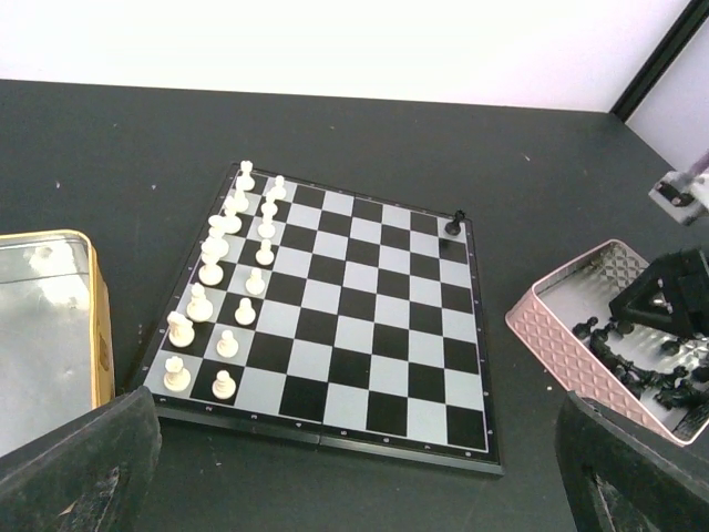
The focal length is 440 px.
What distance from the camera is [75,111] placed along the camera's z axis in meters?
0.493

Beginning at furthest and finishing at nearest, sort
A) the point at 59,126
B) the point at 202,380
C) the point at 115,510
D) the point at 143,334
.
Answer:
the point at 59,126 → the point at 143,334 → the point at 202,380 → the point at 115,510

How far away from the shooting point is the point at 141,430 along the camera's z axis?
3.48 inches

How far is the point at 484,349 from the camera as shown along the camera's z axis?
0.387 meters

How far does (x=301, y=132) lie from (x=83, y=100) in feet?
0.848

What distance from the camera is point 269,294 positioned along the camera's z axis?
0.372 meters

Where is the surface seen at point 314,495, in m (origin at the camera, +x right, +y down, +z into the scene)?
(-0.029, 0.154, 0.294)

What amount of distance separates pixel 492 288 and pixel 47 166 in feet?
1.541

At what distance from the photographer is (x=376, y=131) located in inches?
23.76

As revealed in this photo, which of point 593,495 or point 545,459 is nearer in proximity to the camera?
point 593,495

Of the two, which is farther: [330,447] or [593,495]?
[330,447]

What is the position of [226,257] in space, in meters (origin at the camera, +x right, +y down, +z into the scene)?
(-0.115, -0.010, 0.385)

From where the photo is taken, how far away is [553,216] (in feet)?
1.865

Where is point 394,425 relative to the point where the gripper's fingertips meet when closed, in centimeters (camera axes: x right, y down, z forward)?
(2.8, 8.3, 22.8)

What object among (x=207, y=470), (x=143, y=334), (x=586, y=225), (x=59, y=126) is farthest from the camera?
(x=586, y=225)

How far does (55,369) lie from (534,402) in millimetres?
382

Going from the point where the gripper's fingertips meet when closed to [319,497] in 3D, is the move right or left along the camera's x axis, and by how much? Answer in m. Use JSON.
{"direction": "left", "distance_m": 0.026}

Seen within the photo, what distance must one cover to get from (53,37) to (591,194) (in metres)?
0.725

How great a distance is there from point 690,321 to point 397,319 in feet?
0.724

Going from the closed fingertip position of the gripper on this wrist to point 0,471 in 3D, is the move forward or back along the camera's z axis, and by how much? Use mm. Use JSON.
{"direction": "back", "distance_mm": 36}

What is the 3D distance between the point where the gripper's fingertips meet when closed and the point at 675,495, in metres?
0.056

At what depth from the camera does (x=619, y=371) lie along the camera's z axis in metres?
0.410

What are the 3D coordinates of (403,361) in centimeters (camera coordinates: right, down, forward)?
(3.9, 7.7, 35.9)

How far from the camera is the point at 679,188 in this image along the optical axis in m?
0.324

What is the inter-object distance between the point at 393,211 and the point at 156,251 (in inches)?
9.54

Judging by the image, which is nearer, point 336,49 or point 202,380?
point 202,380

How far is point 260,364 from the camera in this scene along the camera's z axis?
1.082ft
